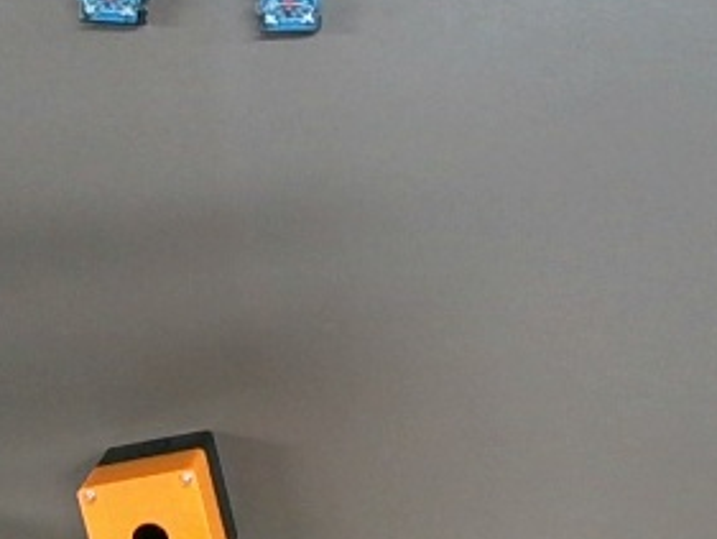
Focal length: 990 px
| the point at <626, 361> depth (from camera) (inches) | 24.6 |
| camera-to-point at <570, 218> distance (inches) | 23.9 |
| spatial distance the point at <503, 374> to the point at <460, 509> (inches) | 3.7 |
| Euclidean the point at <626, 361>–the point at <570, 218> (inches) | 3.9 |
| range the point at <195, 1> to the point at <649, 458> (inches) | 15.9 |
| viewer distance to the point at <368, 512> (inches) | 25.6 |
